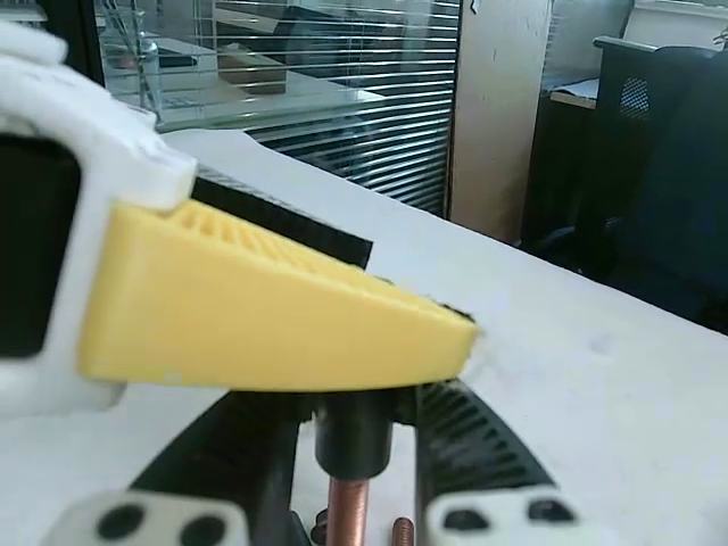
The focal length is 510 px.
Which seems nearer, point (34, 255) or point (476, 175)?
point (34, 255)

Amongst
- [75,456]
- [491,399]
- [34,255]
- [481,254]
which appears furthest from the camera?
[481,254]

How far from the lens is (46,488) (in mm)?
233

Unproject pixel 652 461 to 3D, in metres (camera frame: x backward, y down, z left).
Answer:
(-0.279, 0.102, -0.151)

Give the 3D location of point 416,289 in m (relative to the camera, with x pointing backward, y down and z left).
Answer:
(-0.407, 0.013, -0.034)

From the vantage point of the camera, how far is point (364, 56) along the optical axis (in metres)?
1.050

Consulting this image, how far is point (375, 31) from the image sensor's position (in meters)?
1.049

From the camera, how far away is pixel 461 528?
2.86 inches

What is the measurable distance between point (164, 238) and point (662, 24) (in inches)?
99.74

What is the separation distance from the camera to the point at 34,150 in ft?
0.226

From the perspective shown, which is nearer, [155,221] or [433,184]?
[155,221]

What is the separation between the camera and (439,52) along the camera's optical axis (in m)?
1.172

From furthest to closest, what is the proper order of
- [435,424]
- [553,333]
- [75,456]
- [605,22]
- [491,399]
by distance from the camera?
[605,22]
[553,333]
[491,399]
[75,456]
[435,424]

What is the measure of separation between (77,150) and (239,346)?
35 millimetres

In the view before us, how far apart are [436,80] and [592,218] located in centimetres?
68.9

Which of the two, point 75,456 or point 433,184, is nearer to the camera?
point 75,456

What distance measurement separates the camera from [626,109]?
0.551m

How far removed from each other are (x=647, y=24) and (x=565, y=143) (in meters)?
0.857

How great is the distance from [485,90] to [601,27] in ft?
3.081

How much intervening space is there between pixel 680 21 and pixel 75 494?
2.502 metres

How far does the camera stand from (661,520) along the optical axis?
24.8 cm

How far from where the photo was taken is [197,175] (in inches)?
4.55

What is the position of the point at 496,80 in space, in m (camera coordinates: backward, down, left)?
(-1.290, -0.484, -0.306)
